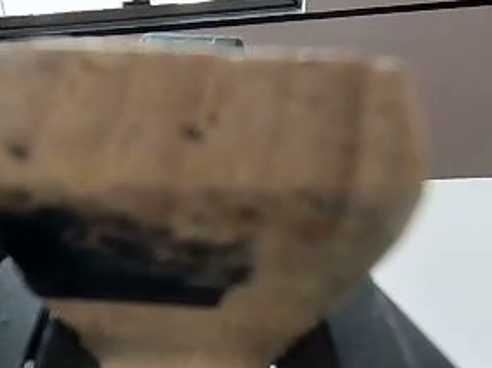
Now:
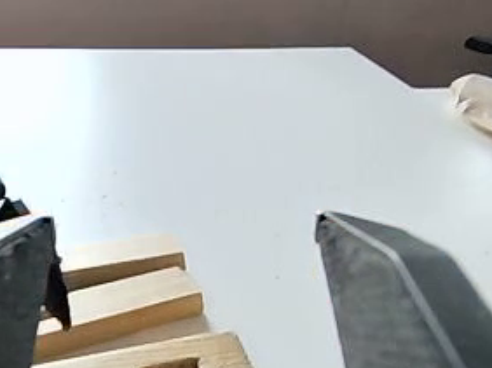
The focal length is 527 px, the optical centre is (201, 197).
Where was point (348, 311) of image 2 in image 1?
on the gripper
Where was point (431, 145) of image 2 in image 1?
out of view
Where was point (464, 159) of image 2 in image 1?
out of view
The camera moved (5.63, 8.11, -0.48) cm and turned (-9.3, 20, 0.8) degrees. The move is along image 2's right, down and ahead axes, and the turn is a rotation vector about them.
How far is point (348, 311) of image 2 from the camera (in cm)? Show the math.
Match in image 1: it moves with the camera, so can't triangulate
Depth ≈ 9.2 cm
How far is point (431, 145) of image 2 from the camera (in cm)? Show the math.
Match in image 1: out of view, so can't triangulate
Depth ≈ 64.7 cm
